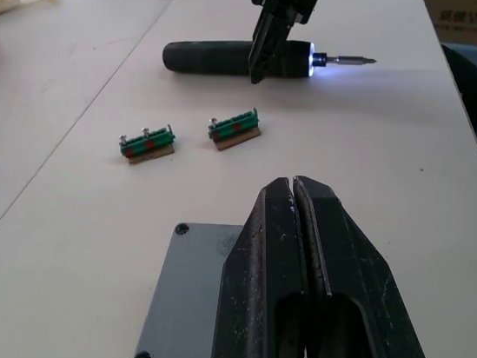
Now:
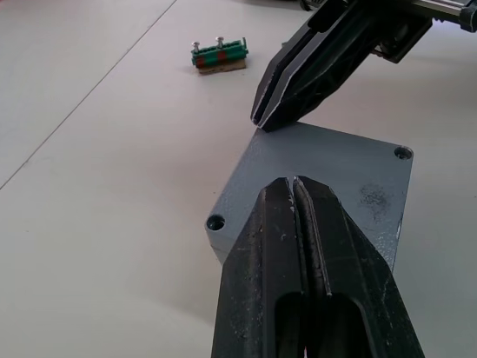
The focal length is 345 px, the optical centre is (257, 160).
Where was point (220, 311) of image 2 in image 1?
on the gripper
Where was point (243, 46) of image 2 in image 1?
[169, 132]
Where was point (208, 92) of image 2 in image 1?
[139, 181]
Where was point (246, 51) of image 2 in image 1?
[172, 136]
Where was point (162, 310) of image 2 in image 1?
out of view
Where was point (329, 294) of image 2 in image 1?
on the gripper
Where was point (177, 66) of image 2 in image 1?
[108, 157]
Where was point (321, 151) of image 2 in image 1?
hidden
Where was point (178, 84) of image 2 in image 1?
[110, 176]
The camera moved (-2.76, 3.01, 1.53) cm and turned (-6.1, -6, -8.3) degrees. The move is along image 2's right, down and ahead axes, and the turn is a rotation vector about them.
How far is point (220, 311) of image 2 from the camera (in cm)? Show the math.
In image 1: it moves with the camera, so can't triangulate
Estimated depth ≈ 5.8 cm
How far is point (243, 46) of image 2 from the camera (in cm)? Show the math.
In image 1: (169, 132)
Lens distortion: small
Corrected for the turn = (169, 132) rotated by (6.1, 6, 8.3) degrees = (213, 86)
Shift in y = 86 − 46 = 40 px
Pixels from centre = 86 − 160 = -74 px
Depth = (focal length × move down − pixels from centre × move ahead) ÷ shift = (345 × 3.01 − (-74) × 1.53) ÷ 40 = (1038.45 − (-113.22)) ÷ 40 = 1151.67 ÷ 40 = 28.8 cm
